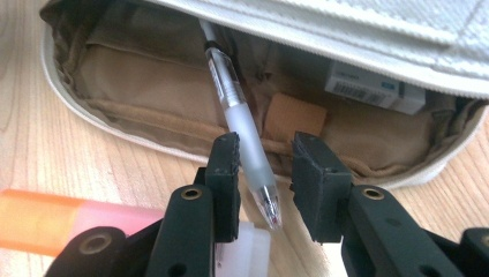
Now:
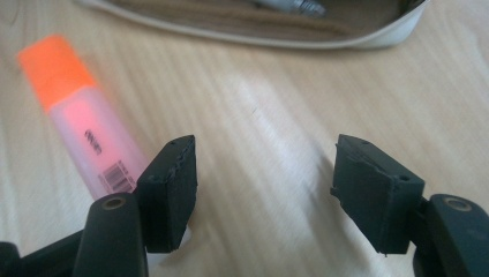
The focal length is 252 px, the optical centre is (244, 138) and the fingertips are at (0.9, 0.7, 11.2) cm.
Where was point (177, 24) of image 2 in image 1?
[165, 147]
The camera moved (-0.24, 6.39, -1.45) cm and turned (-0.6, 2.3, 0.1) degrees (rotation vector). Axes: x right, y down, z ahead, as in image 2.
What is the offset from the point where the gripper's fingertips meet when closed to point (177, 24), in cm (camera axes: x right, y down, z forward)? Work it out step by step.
Match in image 1: (165, 147)
Lens distortion: small
With the camera's turn undone = (165, 147) rotated by (0.6, -2.3, -0.1) degrees = (154, 145)
Disparity in y = 145 − 24 = 121 px
Pixels from centre = 145 − 138 = 7 px
Depth = (focal length × move down − pixels from centre × move ahead) / disparity = (252 × 6.39 − 7 × (-1.45)) / 121 = (1610.28 − (-10.15)) / 121 = 1620.43 / 121 = 13.4 cm
Right of the camera = (x − centre x) × depth / focal length = (177 − 244) × 13.4 / 252 = -3.6 cm
Down from the camera = (y − centre y) × depth / focal length = (24 − 138) × 13.4 / 252 = -6.1 cm
From the fingertips = (right, down, depth) − fingertips = (-3.6, -6.1, 13.4) − (0.9, 0.7, 11.2) = (-4.5, -6.8, 2.2) cm
Is that point where the fingertips would close? no
